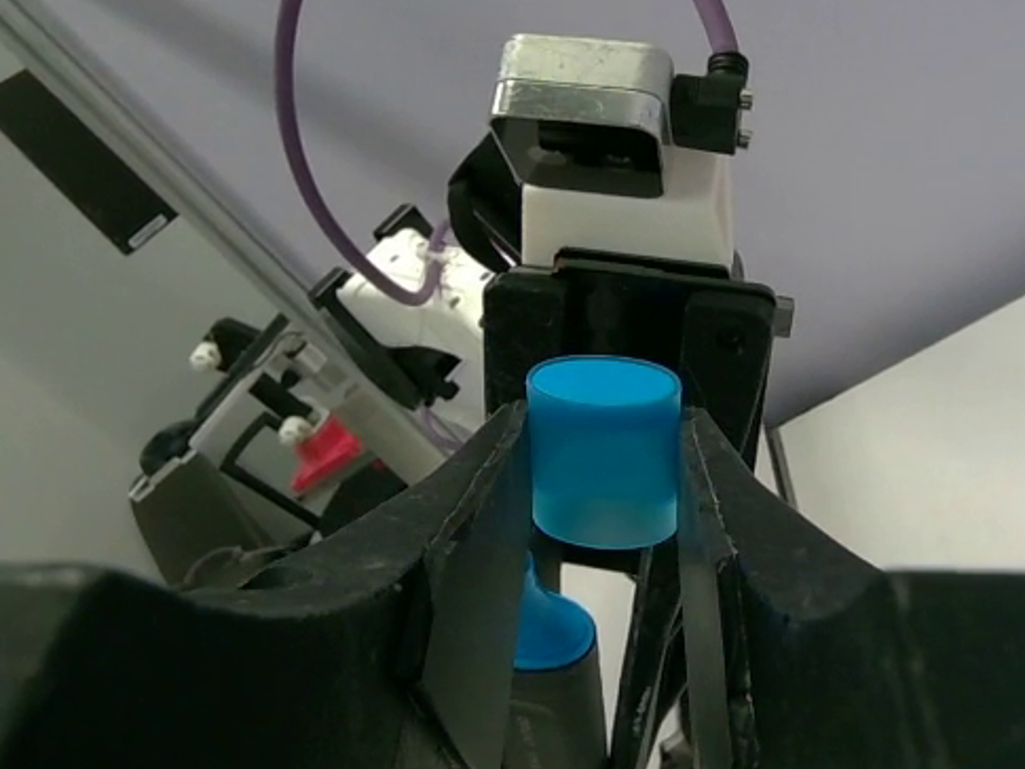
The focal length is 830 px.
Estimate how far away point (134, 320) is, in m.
2.338
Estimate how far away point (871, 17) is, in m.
0.721
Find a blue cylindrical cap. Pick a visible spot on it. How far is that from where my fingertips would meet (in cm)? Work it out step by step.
Where the fingertips would meet: pixel (605, 424), depth ≈ 14.9 cm
Blue cylindrical cap: pixel (603, 413), depth ≈ 12.9 cm
Forward = object depth - fingertip depth = 12.9 - 14.9 = -2.0 cm
Right of the fingertips ≈ 0.0 cm
Down from the fingertips ≈ -0.4 cm
Straight-line distance = sqrt(forward^2 + right^2 + down^2) = sqrt((-2.0)^2 + 0.0^2 + (-0.4)^2) = 2.0 cm
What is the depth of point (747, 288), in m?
0.217
